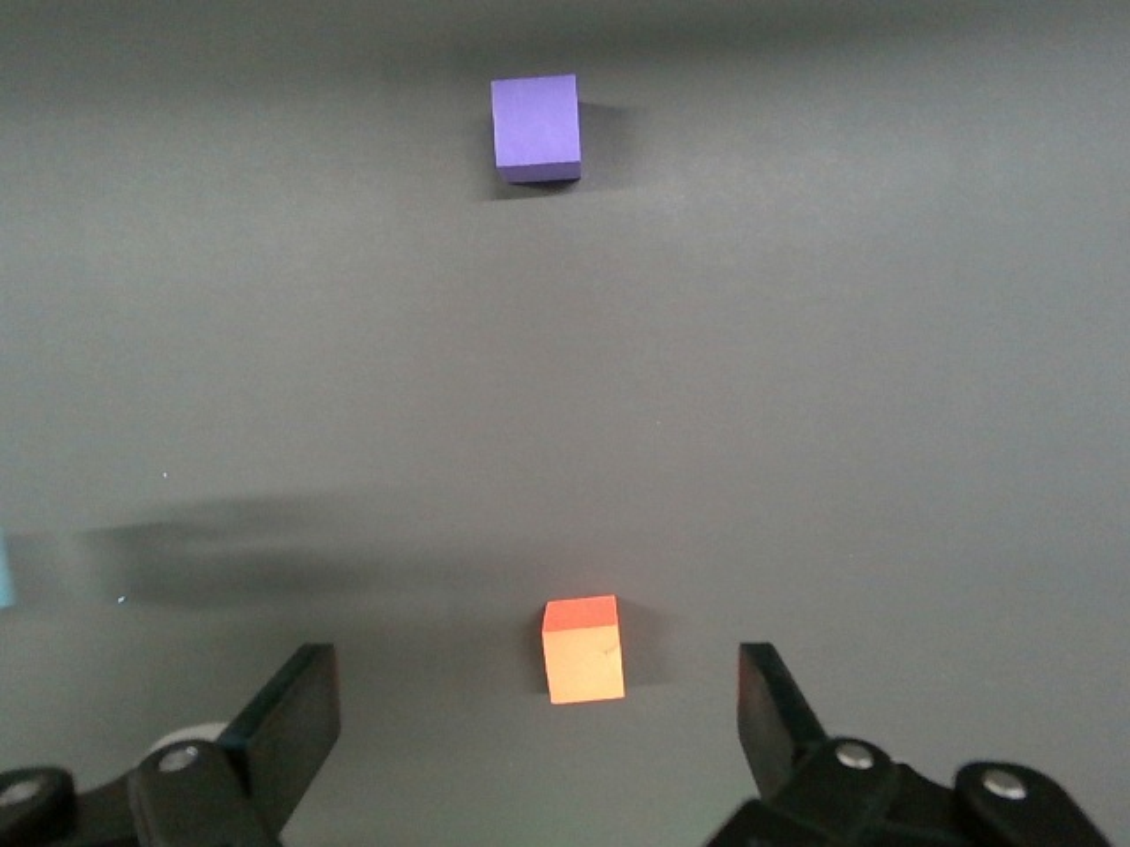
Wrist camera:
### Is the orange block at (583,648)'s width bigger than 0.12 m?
No.

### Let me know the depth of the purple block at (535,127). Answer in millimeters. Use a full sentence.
The purple block at (535,127) appears at a camera distance of 488 mm.

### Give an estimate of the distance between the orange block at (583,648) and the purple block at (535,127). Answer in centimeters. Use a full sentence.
A straight line from the orange block at (583,648) to the purple block at (535,127) would be 39.7 cm long.

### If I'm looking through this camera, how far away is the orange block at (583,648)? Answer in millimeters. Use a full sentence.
The distance between the lens and the orange block at (583,648) is 544 mm.

